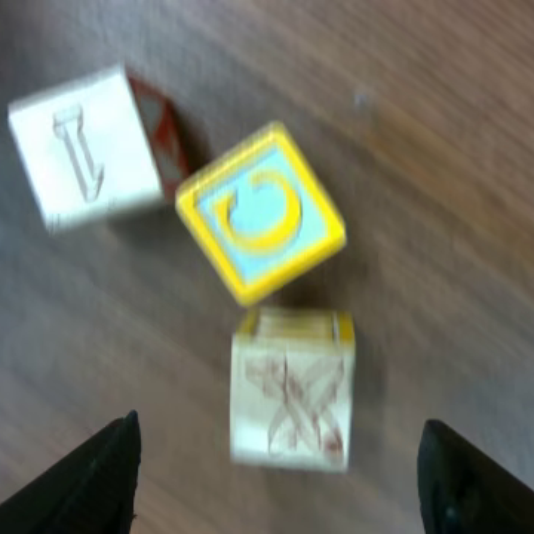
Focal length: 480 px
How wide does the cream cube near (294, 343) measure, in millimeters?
That'd be about 28 millimeters.
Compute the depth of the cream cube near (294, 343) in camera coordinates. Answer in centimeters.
11.1 centimeters, roughly.
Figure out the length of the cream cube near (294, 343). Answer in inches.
1.6 inches.
